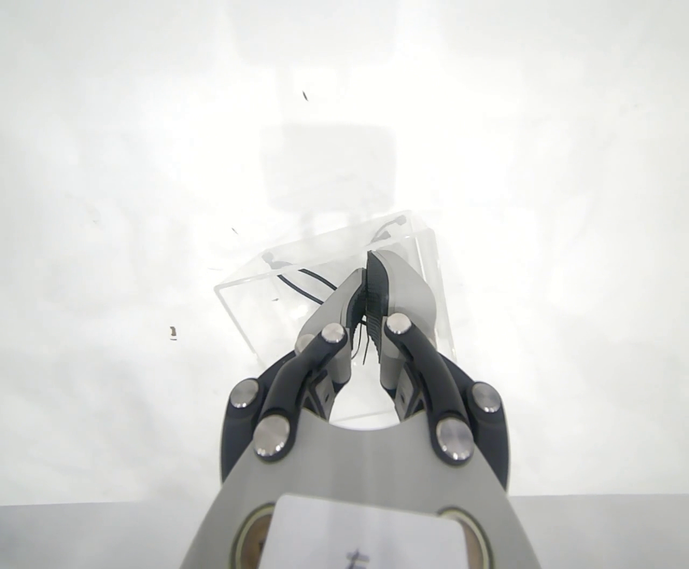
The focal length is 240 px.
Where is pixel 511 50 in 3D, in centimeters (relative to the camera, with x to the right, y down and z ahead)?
(6.1, -9.0, 10.0)

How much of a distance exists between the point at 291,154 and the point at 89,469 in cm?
36.5

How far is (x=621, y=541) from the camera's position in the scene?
0.865 feet

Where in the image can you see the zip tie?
(321,279)

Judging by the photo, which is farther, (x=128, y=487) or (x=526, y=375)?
(x=128, y=487)

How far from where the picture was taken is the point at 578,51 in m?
0.100

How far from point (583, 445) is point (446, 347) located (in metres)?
0.169

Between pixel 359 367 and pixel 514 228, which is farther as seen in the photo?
pixel 359 367

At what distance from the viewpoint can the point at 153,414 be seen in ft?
0.663

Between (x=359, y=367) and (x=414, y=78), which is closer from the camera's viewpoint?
(x=414, y=78)

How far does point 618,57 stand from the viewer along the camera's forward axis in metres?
0.100

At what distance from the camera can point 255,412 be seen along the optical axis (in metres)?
0.066

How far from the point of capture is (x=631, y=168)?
11.8 centimetres

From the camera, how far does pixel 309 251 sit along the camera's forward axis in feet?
0.459

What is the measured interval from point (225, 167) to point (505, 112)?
13.7 cm

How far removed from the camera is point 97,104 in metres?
0.111

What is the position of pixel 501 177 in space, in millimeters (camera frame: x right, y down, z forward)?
(69, -45, 121)

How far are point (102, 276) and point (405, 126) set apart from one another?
7.85 inches
